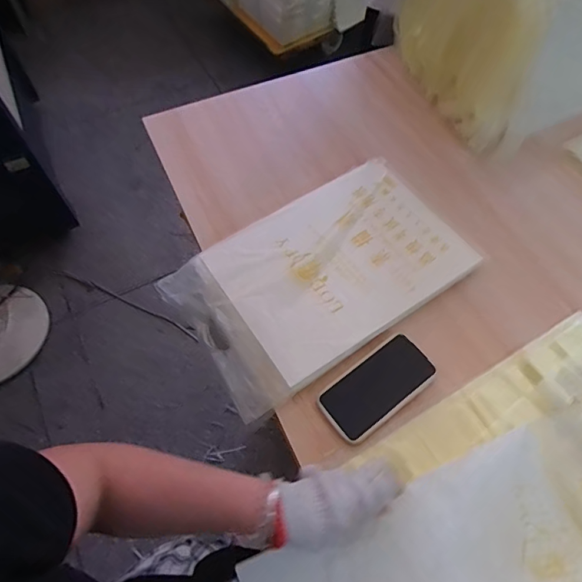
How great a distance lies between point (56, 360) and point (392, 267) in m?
1.271

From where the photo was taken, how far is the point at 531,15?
0.659 meters

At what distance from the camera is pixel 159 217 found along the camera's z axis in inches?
68.04

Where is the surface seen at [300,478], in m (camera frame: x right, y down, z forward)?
(0.011, 0.198, 0.471)

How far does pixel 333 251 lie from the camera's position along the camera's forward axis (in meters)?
0.705

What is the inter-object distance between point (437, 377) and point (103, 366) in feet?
4.012

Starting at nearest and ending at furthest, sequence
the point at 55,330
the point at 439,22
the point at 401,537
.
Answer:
the point at 401,537 → the point at 439,22 → the point at 55,330

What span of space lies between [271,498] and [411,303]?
1.180ft

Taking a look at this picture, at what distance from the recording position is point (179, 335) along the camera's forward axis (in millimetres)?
1549

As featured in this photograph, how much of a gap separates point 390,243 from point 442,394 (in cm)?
24.8

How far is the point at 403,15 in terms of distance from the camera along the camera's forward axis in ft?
2.861

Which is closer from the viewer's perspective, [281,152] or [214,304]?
[214,304]

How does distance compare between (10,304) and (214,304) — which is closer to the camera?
(214,304)

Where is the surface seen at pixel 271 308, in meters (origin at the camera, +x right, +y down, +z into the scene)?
(-0.028, 0.026, 0.659)

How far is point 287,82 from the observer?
0.938 meters

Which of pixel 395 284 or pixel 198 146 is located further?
pixel 198 146

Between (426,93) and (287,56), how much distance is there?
1.261m

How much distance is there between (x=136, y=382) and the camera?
1.485m

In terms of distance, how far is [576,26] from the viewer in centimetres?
69.0

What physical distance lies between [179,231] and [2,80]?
698mm

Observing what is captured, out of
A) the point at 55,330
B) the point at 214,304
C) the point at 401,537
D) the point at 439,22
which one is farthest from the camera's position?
the point at 55,330

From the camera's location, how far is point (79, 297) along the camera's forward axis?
1.587m

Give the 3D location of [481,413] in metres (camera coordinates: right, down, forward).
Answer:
(0.257, 0.165, 0.590)
